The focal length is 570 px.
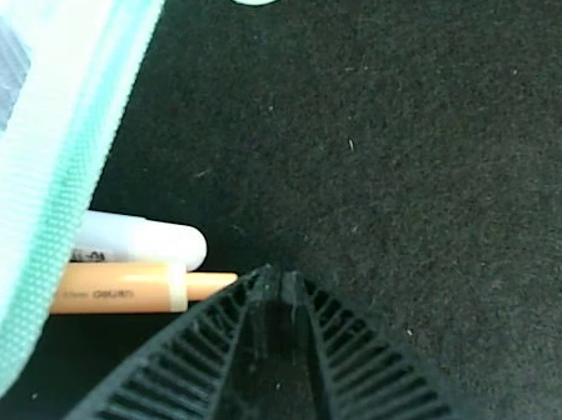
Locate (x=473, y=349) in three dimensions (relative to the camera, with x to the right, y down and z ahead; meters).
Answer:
(0.048, 0.034, 0.139)

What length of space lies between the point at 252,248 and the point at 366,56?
0.059 metres

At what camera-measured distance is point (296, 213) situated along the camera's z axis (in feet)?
0.475

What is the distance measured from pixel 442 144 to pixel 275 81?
1.84 inches

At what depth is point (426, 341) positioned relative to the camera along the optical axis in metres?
0.140

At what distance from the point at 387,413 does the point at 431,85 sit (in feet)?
0.293

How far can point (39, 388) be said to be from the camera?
145mm

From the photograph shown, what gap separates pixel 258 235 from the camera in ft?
0.478

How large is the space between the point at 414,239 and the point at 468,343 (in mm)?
29

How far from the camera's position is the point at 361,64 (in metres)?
0.149

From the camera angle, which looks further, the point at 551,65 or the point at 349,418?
the point at 551,65

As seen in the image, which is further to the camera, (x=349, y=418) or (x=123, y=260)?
(x=123, y=260)

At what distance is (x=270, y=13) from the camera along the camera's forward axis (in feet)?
0.504

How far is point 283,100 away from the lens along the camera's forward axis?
15.0cm

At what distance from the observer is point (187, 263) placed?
13.9 cm

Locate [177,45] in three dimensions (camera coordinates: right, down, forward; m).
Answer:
(-0.028, -0.045, 0.154)

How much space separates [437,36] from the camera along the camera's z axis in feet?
0.485

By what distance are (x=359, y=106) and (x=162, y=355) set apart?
0.267ft

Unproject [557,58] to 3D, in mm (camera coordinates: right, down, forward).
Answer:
(72, -40, 145)

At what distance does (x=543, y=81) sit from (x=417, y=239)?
53 millimetres
